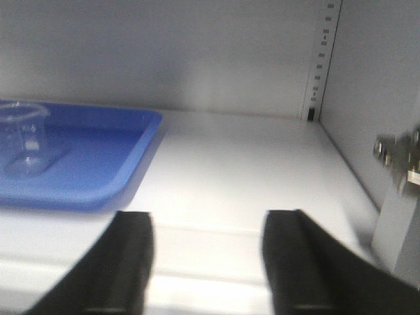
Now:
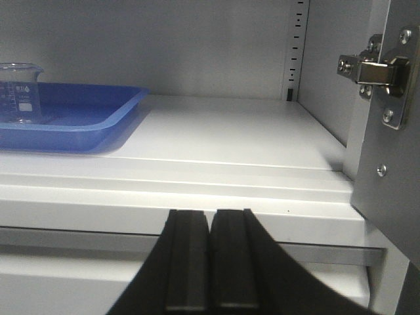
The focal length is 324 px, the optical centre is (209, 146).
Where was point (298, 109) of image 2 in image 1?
[320, 135]
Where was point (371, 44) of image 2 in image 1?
[417, 131]
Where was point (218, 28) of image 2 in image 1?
[236, 39]
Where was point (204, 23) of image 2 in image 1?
[221, 34]
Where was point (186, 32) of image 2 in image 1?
[201, 43]
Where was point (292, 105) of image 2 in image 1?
[313, 128]
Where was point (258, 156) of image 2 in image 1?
hidden
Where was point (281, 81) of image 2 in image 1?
[301, 96]
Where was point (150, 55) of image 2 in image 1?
[163, 66]
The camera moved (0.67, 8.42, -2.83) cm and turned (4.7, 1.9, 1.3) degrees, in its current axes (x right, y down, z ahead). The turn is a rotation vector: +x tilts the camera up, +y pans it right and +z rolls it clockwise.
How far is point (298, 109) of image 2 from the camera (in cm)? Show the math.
In image 1: (320, 135)
Lens distortion: small
Without the rotation = (320, 135) rotated by (-4.7, -1.9, -1.3) degrees = (308, 159)
Disparity in y = 159 - 109 = 50 px
Pixels from centre = 159 - 146 = 13 px
Depth = (focal length * move down - pixels from centre * move ahead) / disparity = (324 * 8.42 - 13 * (-2.83)) / 50 = (2728.08 - (-36.79)) / 50 = 2764.87 / 50 = 55.3 cm
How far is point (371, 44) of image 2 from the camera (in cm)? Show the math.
In image 1: (417, 131)
Lens distortion: small
Without the rotation = (417, 131) rotated by (-4.7, -1.9, -1.3) degrees = (402, 153)
Disparity in y = 153 - 44 = 109 px
Pixels from centre = 153 - 146 = 7 px
Depth = (focal length * move down - pixels from centre * move ahead) / disparity = (324 * 8.42 - 7 * (-2.83)) / 109 = (2728.08 - (-19.81)) / 109 = 2747.89 / 109 = 25.2 cm
